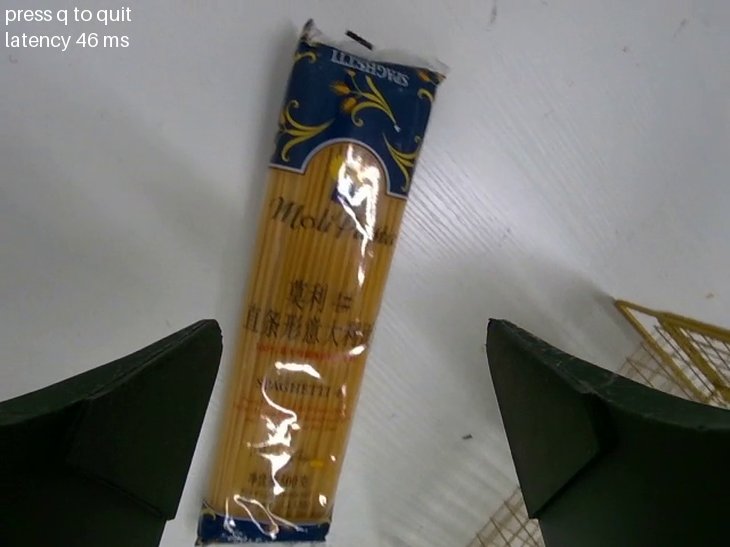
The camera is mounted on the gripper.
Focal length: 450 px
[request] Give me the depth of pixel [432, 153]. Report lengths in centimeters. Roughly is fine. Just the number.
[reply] 25
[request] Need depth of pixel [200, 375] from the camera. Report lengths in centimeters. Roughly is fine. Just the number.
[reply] 13
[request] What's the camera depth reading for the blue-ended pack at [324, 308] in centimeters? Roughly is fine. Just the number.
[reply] 23
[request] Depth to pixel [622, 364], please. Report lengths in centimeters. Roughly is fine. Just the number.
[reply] 32
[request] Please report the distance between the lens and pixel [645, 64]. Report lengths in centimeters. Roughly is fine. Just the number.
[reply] 27
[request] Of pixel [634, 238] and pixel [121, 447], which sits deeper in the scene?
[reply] pixel [634, 238]
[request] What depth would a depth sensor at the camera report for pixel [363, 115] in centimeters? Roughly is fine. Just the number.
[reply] 21
